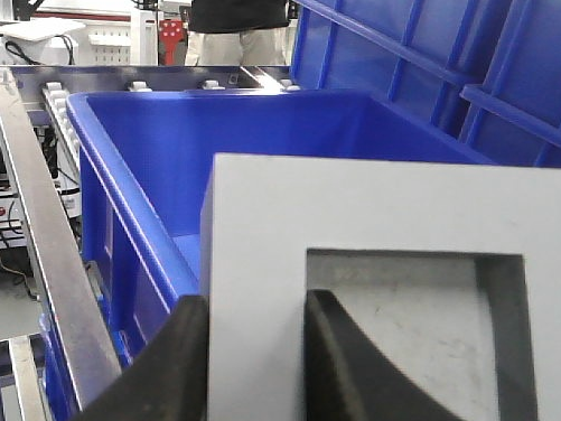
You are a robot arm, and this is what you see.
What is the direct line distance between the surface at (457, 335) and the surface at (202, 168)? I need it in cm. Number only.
47.1
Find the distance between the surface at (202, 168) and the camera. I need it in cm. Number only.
58.1
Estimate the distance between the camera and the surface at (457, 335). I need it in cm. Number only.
13.4
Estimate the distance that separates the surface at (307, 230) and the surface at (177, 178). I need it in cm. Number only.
46.5
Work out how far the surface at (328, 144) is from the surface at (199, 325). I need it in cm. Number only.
56.8
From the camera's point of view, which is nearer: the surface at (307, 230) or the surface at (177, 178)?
surface at (307, 230)
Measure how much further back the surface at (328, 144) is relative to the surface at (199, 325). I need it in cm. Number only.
55.5
